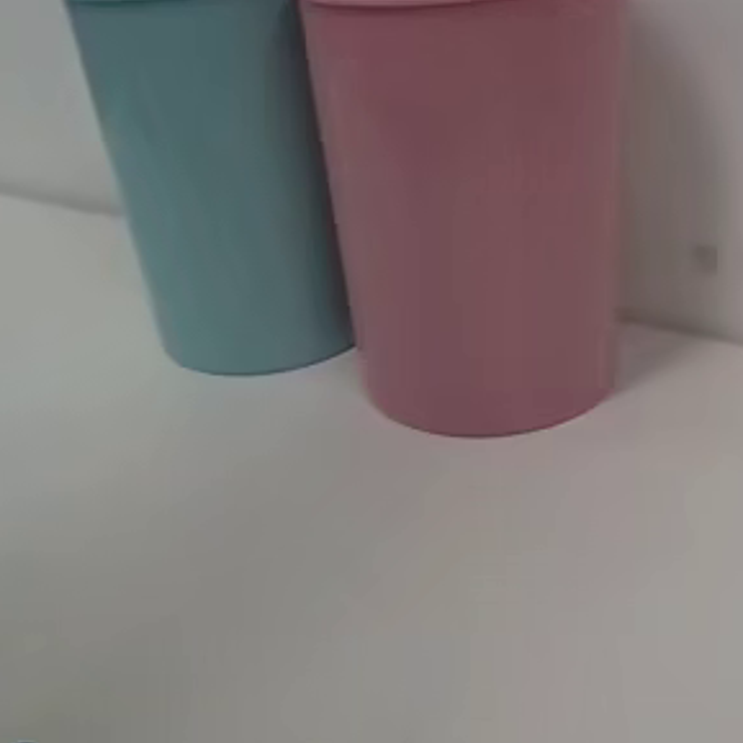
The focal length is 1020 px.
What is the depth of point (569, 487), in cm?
50.0
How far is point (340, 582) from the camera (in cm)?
45.5
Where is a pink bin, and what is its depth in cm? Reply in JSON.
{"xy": [474, 137], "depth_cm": 45.4}
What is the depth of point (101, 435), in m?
0.580
